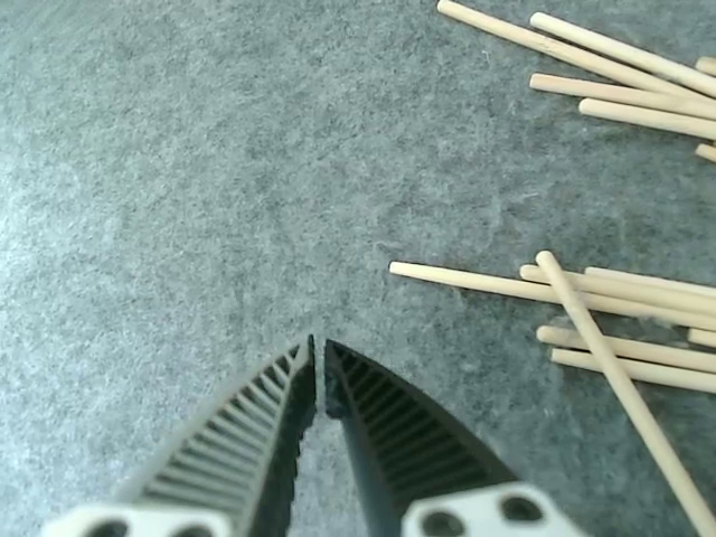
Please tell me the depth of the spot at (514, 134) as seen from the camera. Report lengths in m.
0.195m
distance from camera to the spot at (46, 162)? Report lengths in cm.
26.3cm
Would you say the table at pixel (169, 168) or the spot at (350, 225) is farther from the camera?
The table at pixel (169, 168)
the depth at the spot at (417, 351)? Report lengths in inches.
7.1in
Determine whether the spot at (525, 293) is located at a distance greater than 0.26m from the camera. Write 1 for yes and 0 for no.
0
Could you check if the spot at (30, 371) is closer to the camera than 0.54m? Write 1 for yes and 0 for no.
1
